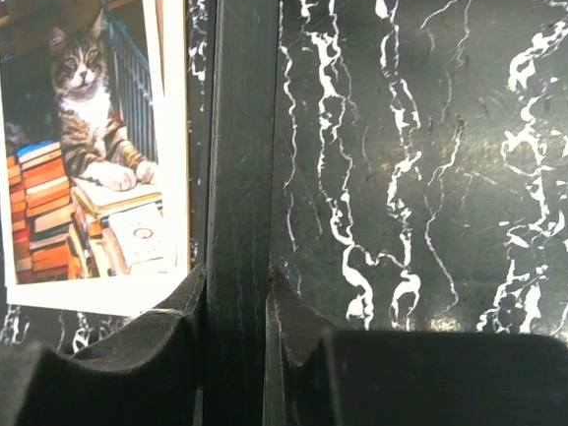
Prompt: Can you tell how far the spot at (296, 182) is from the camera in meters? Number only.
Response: 0.400

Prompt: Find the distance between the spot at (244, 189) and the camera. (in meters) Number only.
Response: 0.122

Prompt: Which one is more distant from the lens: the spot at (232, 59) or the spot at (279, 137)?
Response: spot at (279, 137)

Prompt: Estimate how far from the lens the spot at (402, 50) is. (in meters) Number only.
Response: 0.365

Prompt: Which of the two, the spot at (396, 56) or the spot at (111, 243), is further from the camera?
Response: spot at (111, 243)

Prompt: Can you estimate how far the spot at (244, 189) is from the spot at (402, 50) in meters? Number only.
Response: 0.297

